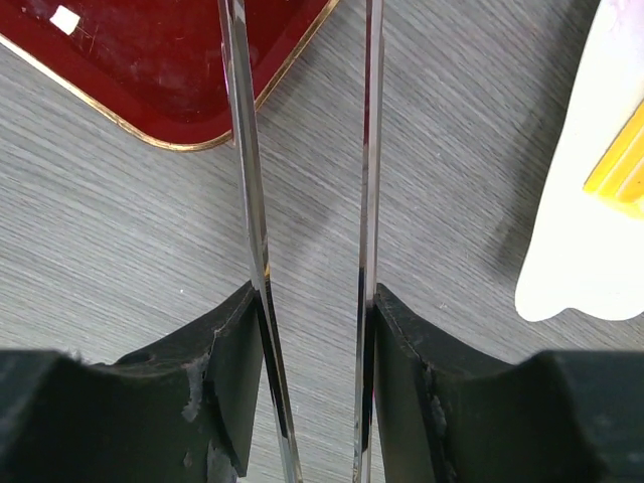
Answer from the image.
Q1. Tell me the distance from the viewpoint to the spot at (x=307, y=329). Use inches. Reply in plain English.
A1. Looking through the camera, the spot at (x=307, y=329) is about 8.3 inches away.

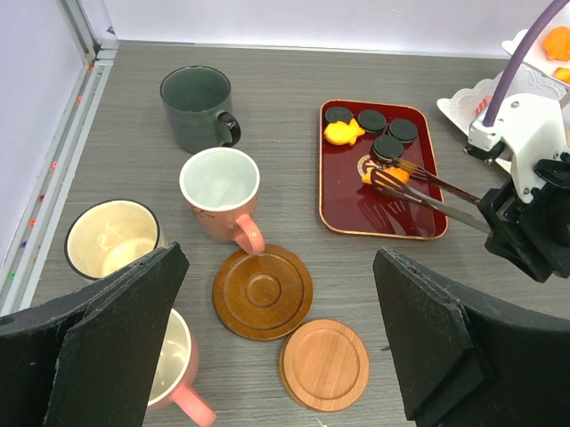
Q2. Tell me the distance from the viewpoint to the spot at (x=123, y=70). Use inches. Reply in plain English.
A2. Looking through the camera, the spot at (x=123, y=70) is about 22.9 inches away.

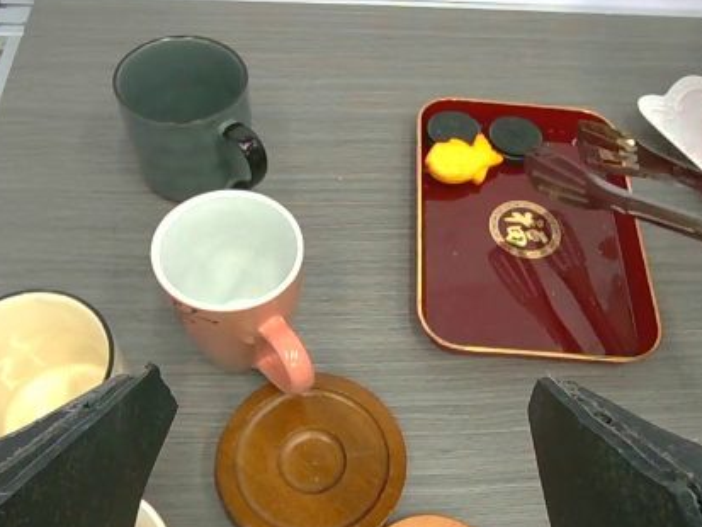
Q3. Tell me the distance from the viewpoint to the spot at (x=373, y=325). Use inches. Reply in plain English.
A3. Looking through the camera, the spot at (x=373, y=325) is about 17.9 inches away.

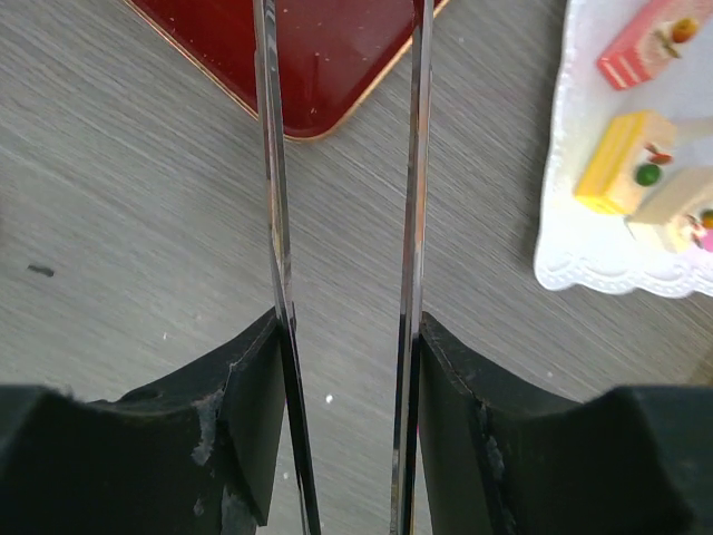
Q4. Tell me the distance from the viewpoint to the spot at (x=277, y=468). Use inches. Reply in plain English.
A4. Looking through the camera, the spot at (x=277, y=468) is about 11.7 inches away.

